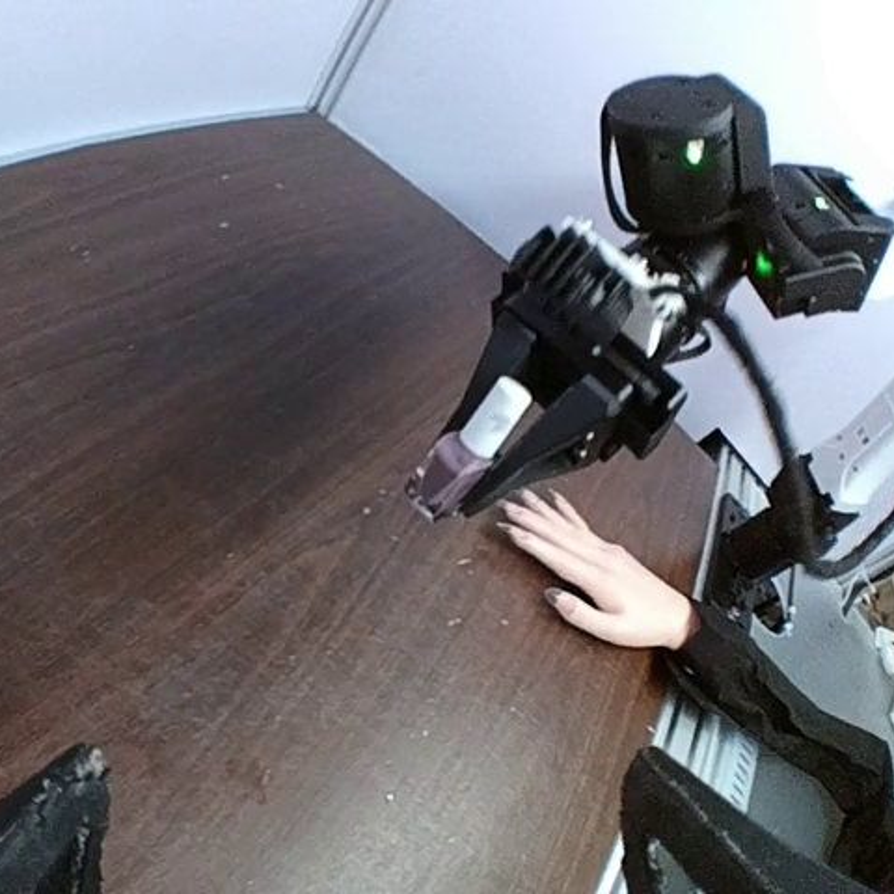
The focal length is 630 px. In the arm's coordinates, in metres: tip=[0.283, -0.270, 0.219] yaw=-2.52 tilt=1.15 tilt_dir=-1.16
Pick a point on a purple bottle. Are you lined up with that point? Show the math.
Purple bottle: pixel (462, 455)
Going straight down, the gripper lands at: (171, 844)
Offset right in the image ≈ 0.075 m
Offset up in the image ≈ 0.147 m
Image right, in the arm's axes = (cos(yaw), sin(yaw)) = (cos(-2.52), sin(-2.52)) = (-0.813, -0.582)
Image up, in the arm's axes = (-sin(yaw), cos(yaw)) = (0.582, -0.813)
Move = offset right × image right + offset up × image up = 0.075 × (-0.813, -0.582) + 0.147 × (0.582, -0.813) = (0.025, -0.163) m
Goal = tip + move = (0.283, -0.270) + (0.025, -0.163) = (0.308, -0.433) m
Length of the move = √(0.025² + (-0.163)²) = 0.165 m
Lined up (within 0.02 m)? 0.165 ≥ 0.02, so no
